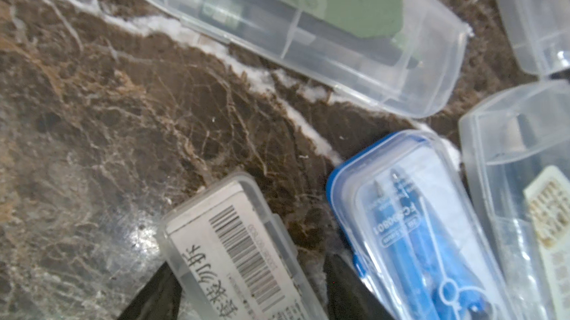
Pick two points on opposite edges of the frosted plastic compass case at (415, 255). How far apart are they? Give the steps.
Physical span ~ 5.2 cm
Edges: (367, 276), (481, 228)
Span in pixels = sqrt((481 - 367)**2 + (276 - 228)**2) = 124 px
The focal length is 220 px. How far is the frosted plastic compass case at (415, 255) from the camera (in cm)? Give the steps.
Distance from the camera = focal length * physical span / span in pixels = 220 * 5.2 / 124 = 9.2 cm
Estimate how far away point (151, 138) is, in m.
0.093
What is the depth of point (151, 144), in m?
0.094
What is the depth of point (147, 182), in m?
0.094
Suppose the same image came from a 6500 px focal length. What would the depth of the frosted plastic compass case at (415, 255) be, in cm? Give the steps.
Distance from the camera = focal length * physical span / span in pixels = 6500 * 5.2 / 124 = 272.6 cm
